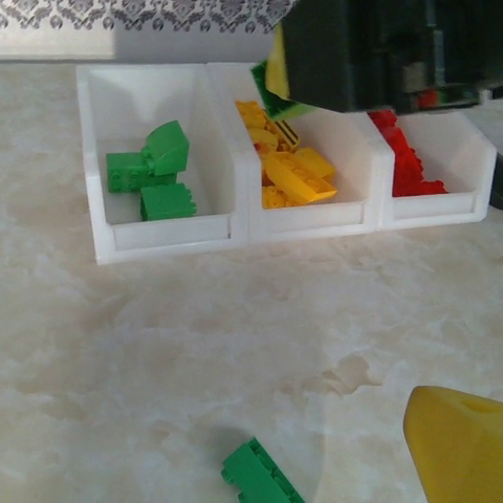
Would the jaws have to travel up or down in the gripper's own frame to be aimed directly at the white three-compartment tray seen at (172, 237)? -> down
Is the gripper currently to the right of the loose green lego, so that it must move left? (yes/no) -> No.
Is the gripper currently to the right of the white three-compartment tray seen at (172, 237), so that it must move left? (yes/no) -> Yes.
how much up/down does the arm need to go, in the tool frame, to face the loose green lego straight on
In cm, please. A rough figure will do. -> down: 15
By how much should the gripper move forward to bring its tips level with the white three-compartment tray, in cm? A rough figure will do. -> 22
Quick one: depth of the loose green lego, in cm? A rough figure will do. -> 24
